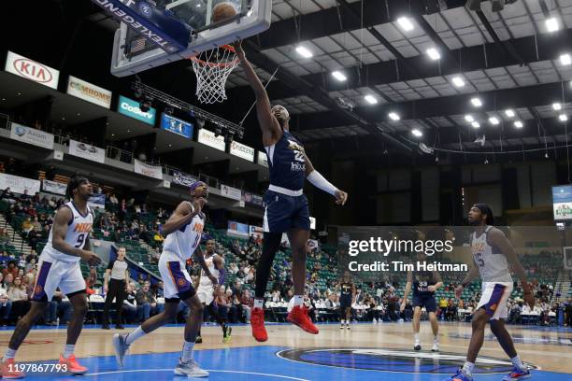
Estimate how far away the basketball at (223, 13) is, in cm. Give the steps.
Endpoints: (212, 12), (236, 12)
Actual size ≈ 28.6 cm
Apparent size = 236 - 212 = 24 px
Focal length ≈ 510 px
Depth = focal length * actual size / apparent size = 510 * 28.6 / 24 = 607.8 cm
